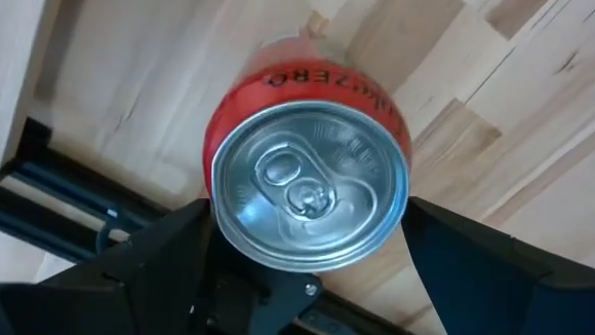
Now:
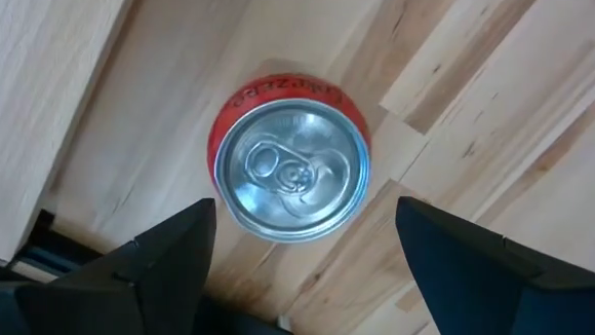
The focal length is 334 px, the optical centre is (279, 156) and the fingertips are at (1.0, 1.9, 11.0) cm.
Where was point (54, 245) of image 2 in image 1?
[51, 163]
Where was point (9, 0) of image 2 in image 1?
out of view
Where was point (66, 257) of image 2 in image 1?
[63, 177]
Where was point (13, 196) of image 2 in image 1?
out of view
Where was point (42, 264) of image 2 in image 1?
[36, 182]
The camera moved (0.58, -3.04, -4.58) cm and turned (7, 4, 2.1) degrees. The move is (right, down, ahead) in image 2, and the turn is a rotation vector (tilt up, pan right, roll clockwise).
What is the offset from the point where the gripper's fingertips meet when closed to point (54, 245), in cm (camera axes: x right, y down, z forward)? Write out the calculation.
Match in image 1: (51, 163)
Lens distortion: small
With the camera's turn undone = (51, 163) rotated by (-7, -4, -2.1) degrees = (13, 215)
Disparity in x = 13 - 54 = -41 px
Pixels from centre = 13 - 279 = -266 px
Depth = (focal length * move right - pixels from centre * move ahead) / disparity = (334 * 0.58 - (-266) * (-4.58)) / (-41) = (193.72 - 1218.28) / (-41) = -1024.56 / (-41) = 25.0 cm
Right of the camera ≈ -17.0 cm
Down from the camera ≈ 6.8 cm
From the fingertips = (right, down, depth) - fingertips = (-17.0, 6.8, 25.0) - (1.0, 1.9, 11.0) = (-18.0, 4.9, 14.0) cm
Is that point where the fingertips would close? no
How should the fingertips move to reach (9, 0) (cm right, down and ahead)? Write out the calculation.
Match in image 1: out of view, so can't triangulate
Depth ≈ 16.3 cm
Right of the camera ≈ -13.4 cm
Down from the camera ≈ -7.7 cm
From the fingertips = (right, down, depth) - fingertips = (-13.4, -7.7, 16.3) - (1.0, 1.9, 11.0) = (-14.4, -9.6, 5.3) cm
Is that point where the fingertips would close? no
